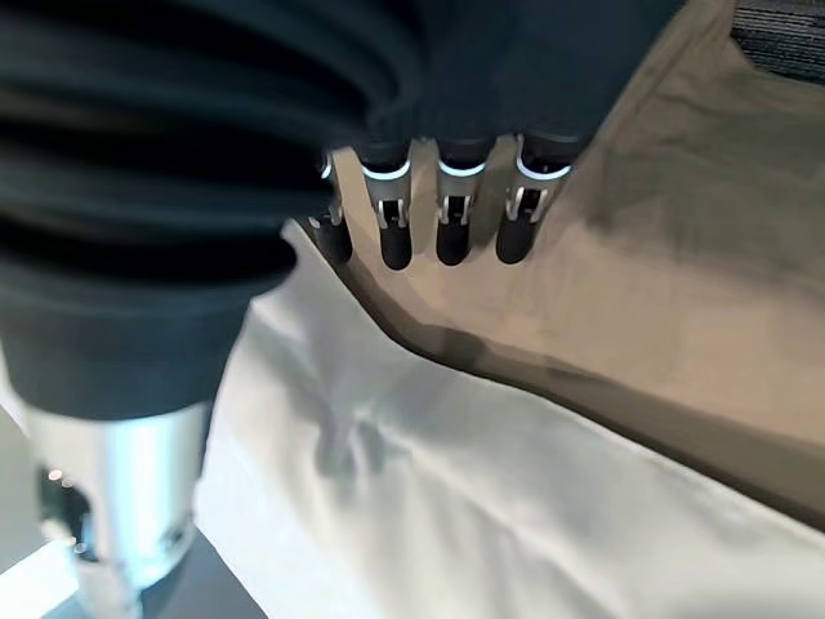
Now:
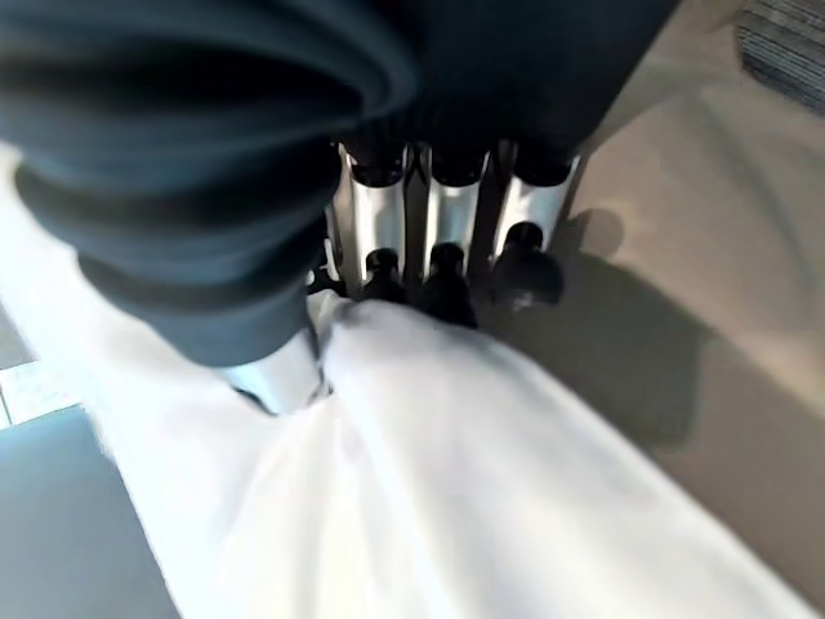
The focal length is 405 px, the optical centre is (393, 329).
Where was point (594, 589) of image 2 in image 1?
out of view
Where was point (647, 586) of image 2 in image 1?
out of view
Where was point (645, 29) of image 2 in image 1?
on the gripper
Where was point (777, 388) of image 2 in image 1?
out of view
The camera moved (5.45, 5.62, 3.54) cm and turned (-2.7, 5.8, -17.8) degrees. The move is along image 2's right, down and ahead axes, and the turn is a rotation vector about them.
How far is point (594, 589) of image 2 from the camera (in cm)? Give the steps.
Match in image 1: out of view, so can't triangulate
Depth by eye ~ 8.8 cm
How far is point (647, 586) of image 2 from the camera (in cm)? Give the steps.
Match in image 1: out of view, so can't triangulate
Depth by eye ~ 8.5 cm
